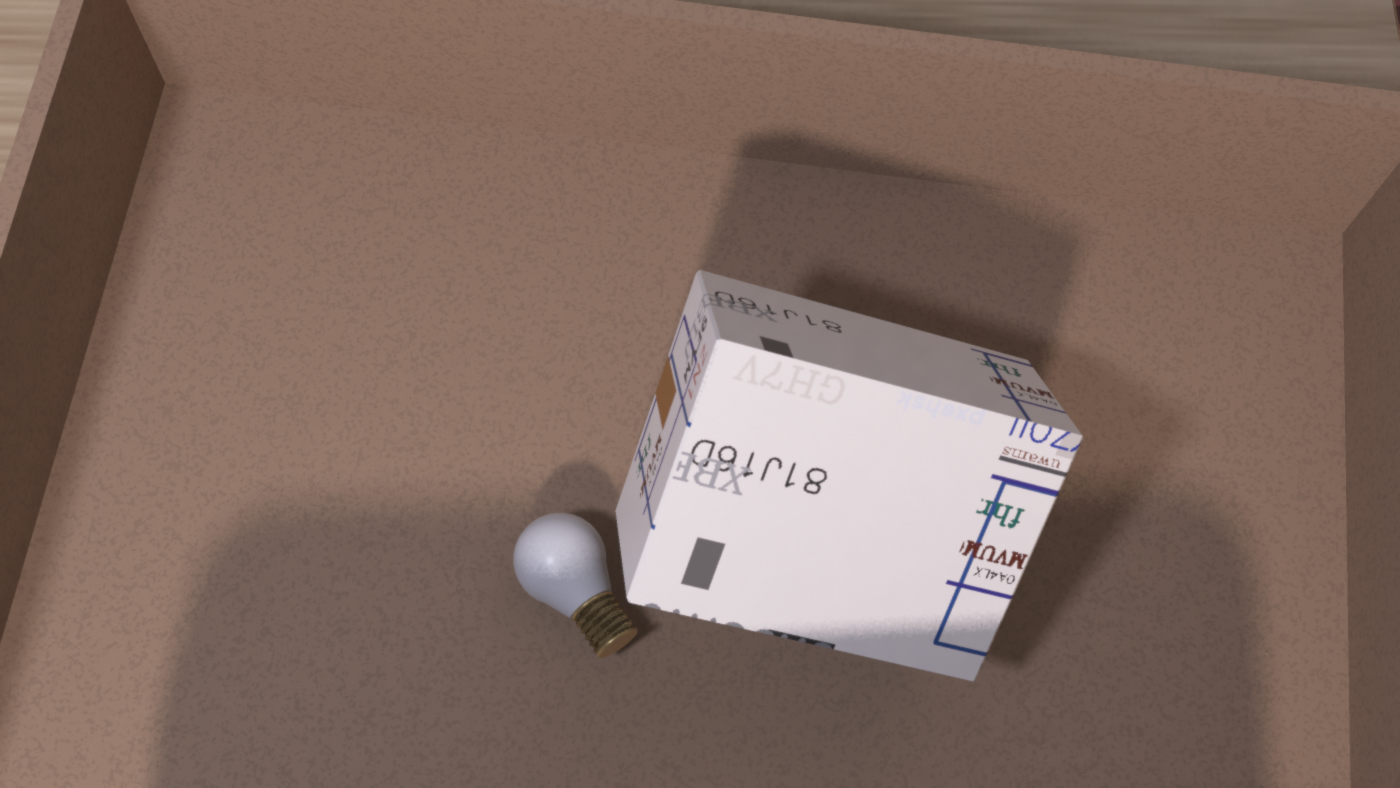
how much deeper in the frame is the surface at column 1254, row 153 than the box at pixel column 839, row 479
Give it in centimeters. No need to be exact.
9 cm

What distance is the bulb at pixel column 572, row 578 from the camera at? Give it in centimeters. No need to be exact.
48 cm

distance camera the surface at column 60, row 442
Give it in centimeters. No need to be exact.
52 cm

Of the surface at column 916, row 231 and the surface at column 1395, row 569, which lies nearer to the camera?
The surface at column 1395, row 569

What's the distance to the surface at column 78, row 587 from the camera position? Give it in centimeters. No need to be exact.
50 cm

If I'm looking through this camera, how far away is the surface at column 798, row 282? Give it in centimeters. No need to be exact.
54 cm

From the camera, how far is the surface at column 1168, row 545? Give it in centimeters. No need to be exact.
51 cm

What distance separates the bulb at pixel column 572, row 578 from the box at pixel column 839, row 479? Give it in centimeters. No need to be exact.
9 cm

